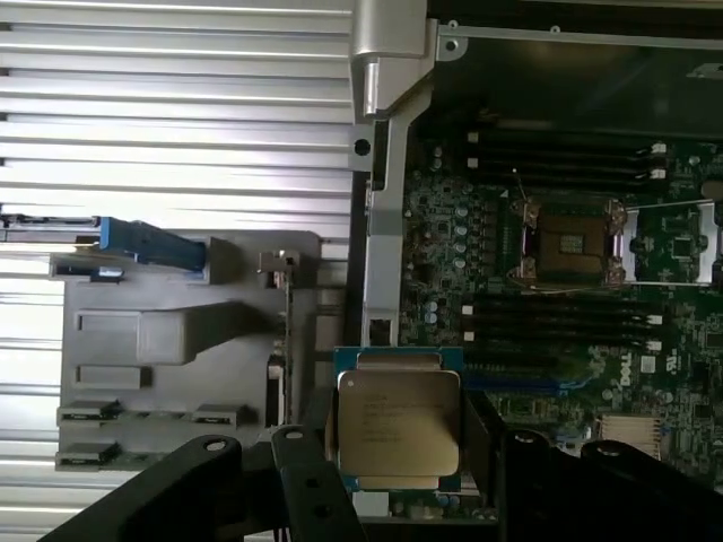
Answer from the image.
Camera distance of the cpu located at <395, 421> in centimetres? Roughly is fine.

14 cm

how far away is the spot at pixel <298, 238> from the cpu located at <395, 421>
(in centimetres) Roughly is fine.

26 cm

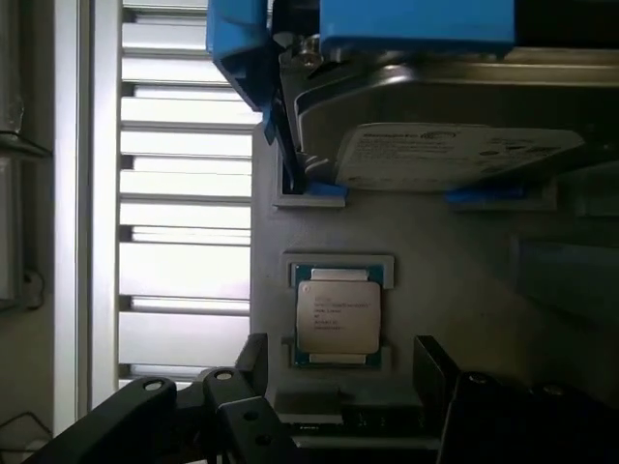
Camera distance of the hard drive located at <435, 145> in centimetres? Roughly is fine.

10 cm

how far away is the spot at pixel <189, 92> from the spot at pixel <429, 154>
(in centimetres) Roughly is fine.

15 cm

